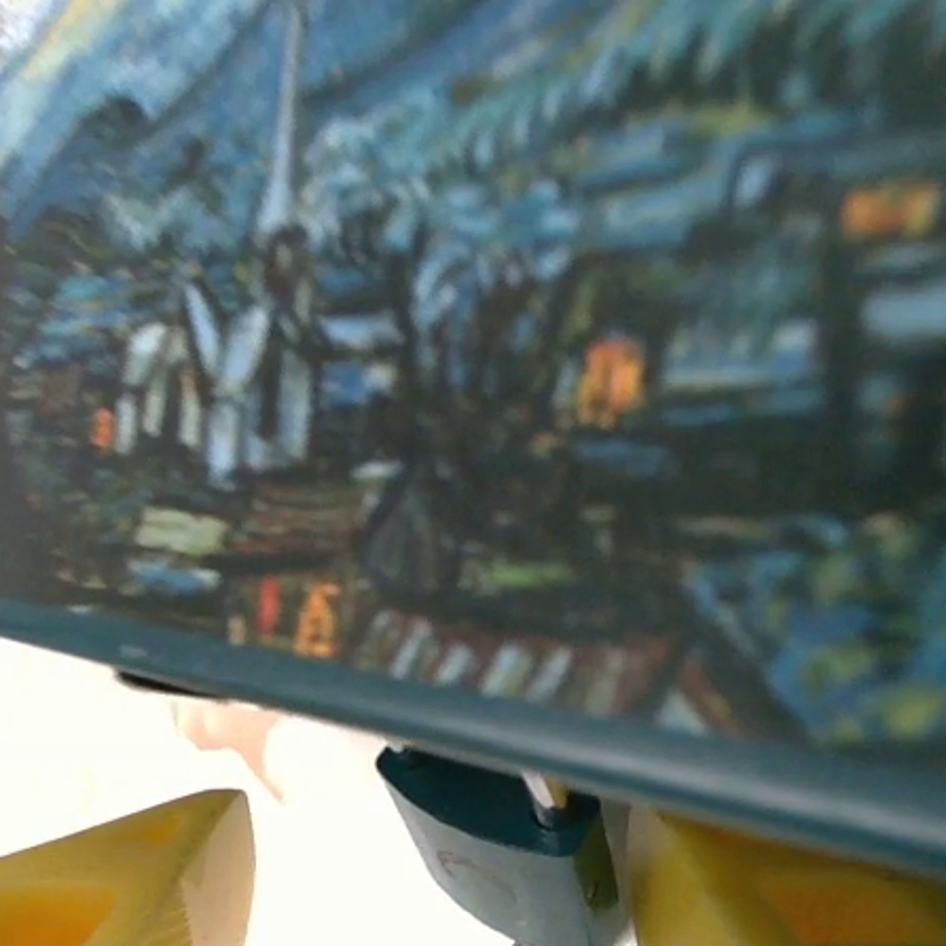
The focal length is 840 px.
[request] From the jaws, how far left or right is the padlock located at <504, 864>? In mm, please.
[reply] right: 6 mm
